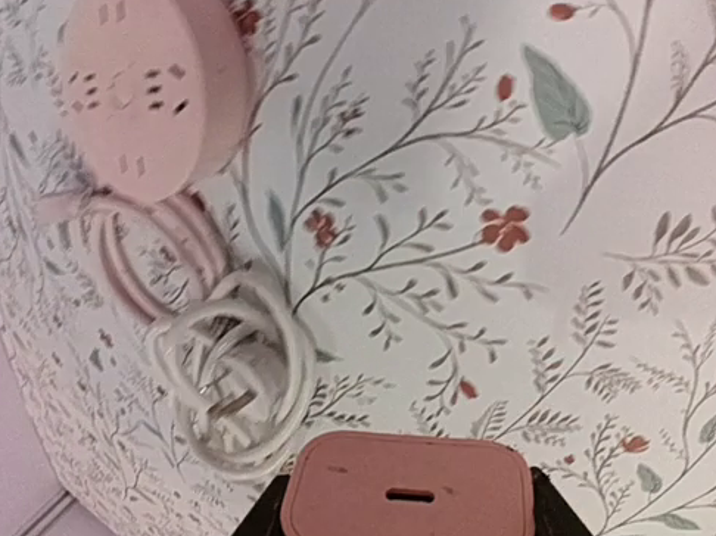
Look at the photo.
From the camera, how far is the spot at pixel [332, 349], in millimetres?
240 mm or so.

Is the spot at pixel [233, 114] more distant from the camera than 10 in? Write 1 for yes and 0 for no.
0

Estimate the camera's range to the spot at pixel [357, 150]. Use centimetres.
The camera is 18.3 cm from the spot at pixel [357, 150].

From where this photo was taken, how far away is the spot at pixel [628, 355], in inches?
The spot at pixel [628, 355] sits about 6.7 in away.

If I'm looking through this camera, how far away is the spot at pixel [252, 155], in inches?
8.1 in from the camera.

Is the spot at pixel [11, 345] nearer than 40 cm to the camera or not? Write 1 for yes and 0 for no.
0

